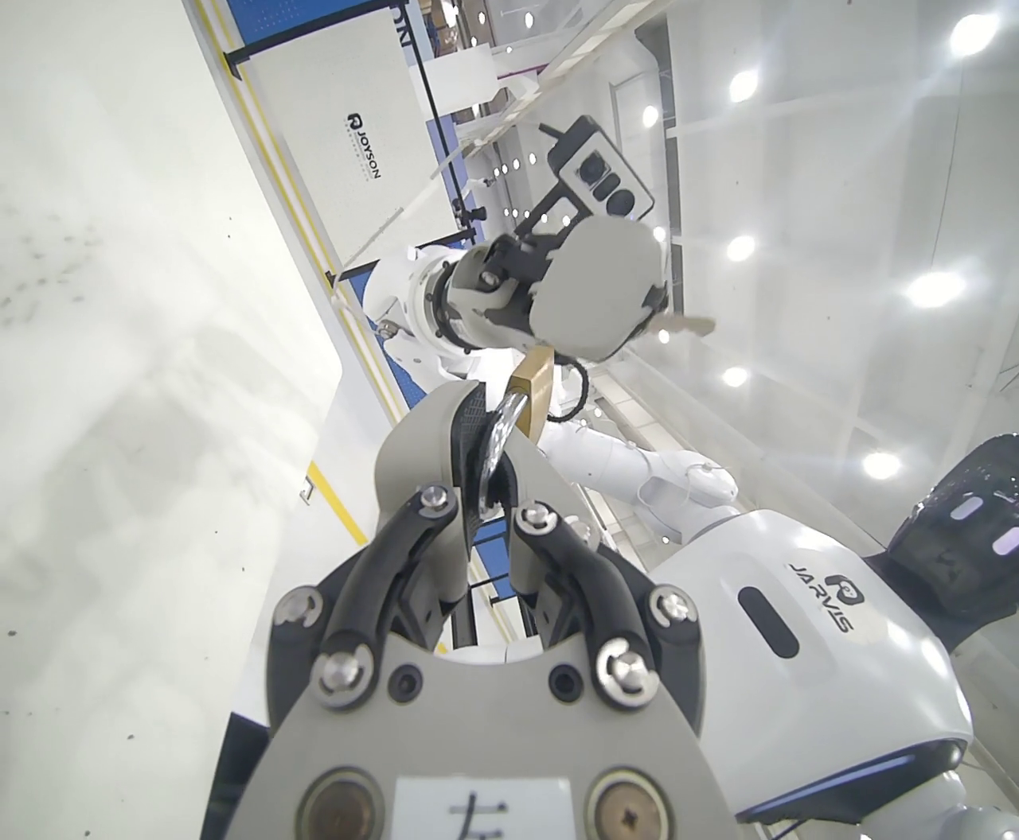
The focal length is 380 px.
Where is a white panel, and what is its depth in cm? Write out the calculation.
Position in the image: (350, 160)
Edges: (295, 163), (423, 118)
Size in the image = √((423 − 295)² + (163 − 118)²) = 136 px
Real size ≈ 94.4 cm
Distance = focal length × real size ÷ size in the image = 380 × 94.4 ÷ 136 = 263.8 cm
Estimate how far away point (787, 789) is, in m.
0.301
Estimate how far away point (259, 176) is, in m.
2.261
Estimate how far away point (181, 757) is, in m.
0.203
